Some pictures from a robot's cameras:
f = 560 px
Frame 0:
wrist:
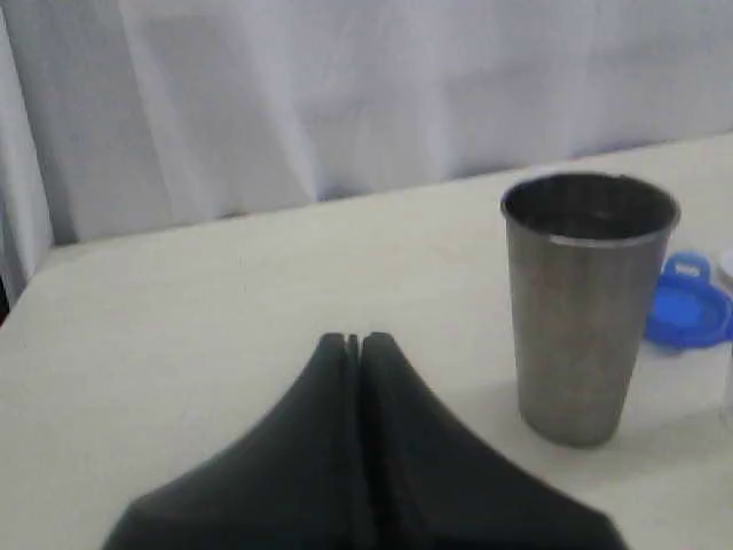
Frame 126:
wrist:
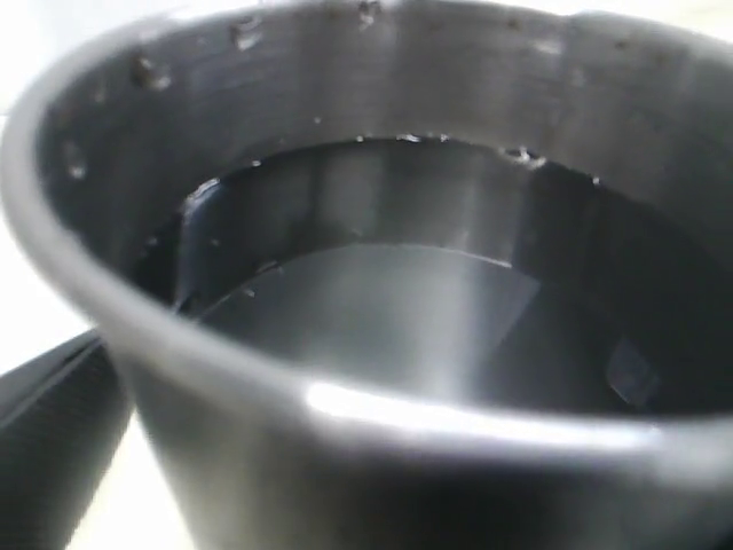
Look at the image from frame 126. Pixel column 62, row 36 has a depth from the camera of 15.2 in.
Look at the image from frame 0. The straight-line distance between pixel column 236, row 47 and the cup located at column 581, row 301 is 18.4 in.
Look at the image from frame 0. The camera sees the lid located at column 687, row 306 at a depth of 17.3 in.
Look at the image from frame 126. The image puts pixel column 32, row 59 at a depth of 15.0 in.
